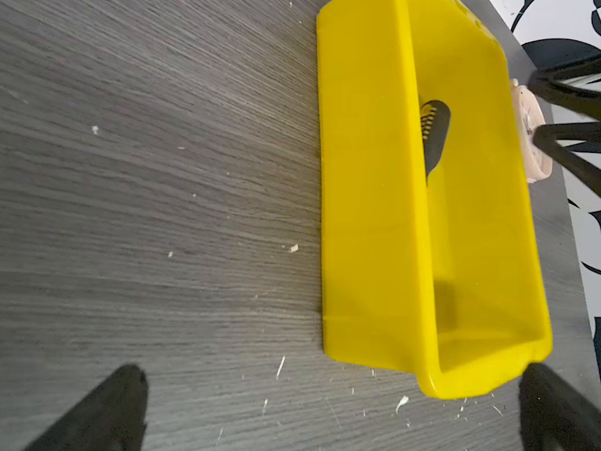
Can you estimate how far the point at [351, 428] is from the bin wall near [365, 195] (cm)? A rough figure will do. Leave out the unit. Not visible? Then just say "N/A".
13
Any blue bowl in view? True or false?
False
